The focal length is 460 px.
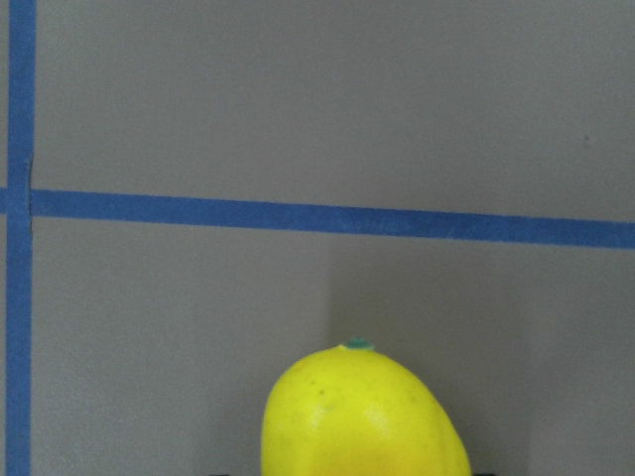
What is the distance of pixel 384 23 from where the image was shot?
16.4cm

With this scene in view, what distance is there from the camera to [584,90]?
0.164 meters

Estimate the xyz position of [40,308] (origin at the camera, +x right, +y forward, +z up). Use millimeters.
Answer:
(-106, 176, -26)

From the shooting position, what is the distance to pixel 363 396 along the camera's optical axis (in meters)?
0.131

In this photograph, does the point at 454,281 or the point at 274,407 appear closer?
the point at 274,407

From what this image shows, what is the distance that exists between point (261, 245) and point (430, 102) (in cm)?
8.0

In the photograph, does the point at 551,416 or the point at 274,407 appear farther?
the point at 551,416

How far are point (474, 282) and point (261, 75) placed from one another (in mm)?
109

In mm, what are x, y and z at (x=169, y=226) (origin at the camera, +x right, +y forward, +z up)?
(-55, 172, 5)

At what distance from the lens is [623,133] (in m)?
0.165

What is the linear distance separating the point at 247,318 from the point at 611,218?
5.47 inches

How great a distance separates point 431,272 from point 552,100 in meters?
0.075

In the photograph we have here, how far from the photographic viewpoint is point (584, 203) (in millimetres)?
167

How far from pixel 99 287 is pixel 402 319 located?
0.115 m

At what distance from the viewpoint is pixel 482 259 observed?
0.556 ft

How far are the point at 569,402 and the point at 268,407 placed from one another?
4.48 inches

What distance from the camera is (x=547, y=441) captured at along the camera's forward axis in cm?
17.4

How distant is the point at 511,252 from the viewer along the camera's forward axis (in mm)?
169

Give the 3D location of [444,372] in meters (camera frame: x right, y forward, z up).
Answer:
(0.048, 0.173, -0.050)

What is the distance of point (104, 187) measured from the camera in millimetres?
172

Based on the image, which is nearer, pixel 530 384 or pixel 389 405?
pixel 389 405
